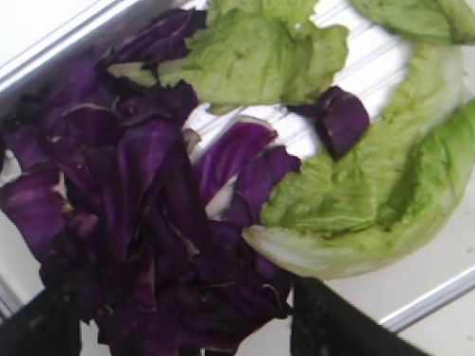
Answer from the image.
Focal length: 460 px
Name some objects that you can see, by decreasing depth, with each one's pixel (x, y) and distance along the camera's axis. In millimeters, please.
purple cabbage leaf: [253, 186]; 179 mm
purple cabbage leaf: [247, 137]; 173 mm
purple cabbage leaf: [340, 119]; 171 mm
green lettuce leaf: [244, 58]; 163 mm
purple cabbage leaf: [163, 39]; 160 mm

